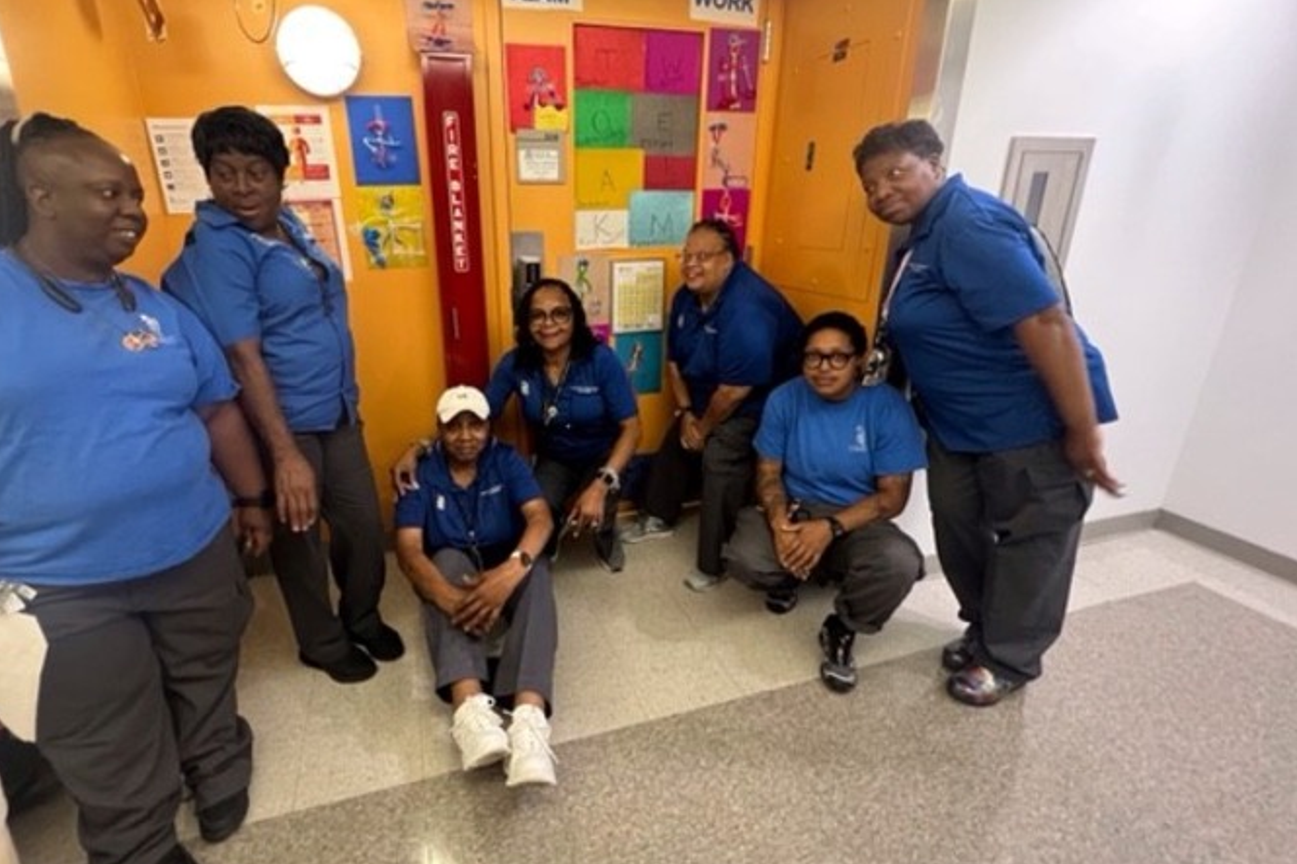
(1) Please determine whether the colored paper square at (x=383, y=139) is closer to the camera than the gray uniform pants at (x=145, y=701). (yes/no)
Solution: No
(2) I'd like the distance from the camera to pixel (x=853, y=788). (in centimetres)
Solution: 151.4
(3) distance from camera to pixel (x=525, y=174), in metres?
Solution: 2.258
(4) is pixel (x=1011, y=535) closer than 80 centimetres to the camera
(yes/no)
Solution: No
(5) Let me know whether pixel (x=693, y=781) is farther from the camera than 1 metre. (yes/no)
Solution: Yes
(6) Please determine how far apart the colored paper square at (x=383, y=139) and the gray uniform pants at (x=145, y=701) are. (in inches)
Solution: 65.3
